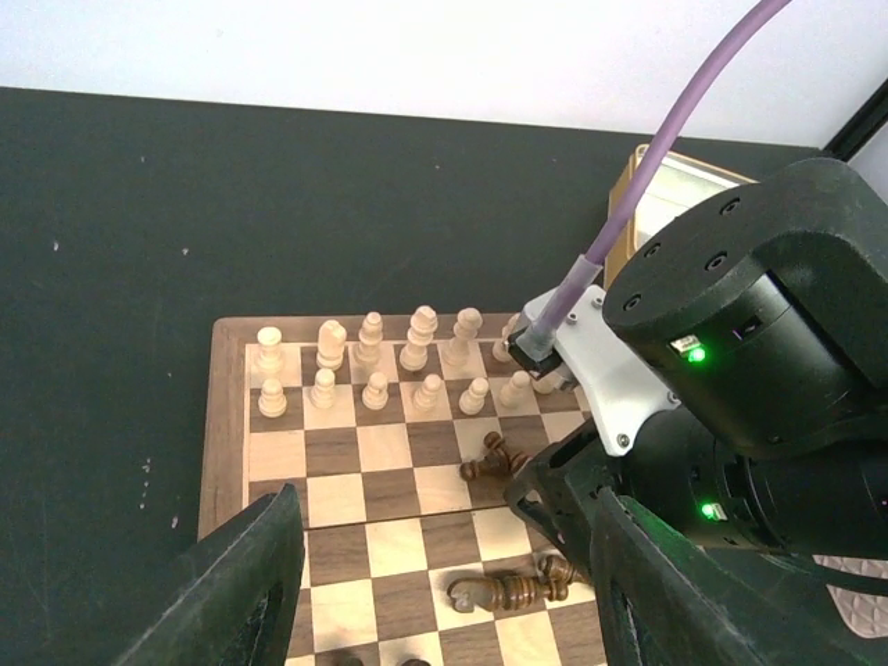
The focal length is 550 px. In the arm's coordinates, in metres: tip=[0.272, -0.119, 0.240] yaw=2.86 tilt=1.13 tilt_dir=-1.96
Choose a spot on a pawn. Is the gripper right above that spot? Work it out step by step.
Pawn: at (272, 401)
Where the gripper would land: below the image
Error right in the image ≈ -0.061 m
Error up in the image ≈ 0.131 m
Image right, in the arm's axes = (cos(yaw), sin(yaw)) = (cos(2.86), sin(2.86)) = (-0.961, 0.278)
Image up, in the arm's axes = (-sin(yaw), cos(yaw)) = (-0.278, -0.961)
Move = error right × image right + error up × image up = -0.061 × (-0.961, 0.278) + 0.131 × (-0.278, -0.961) = (0.022, -0.143) m
Goal = tip + move = (0.272, -0.119) + (0.022, -0.143) = (0.294, -0.262) m
Distance to move = √(0.022² + (-0.143)²) = 0.145 m
Lined up (within 0.02 m)? 0.145 ≥ 0.02, so no
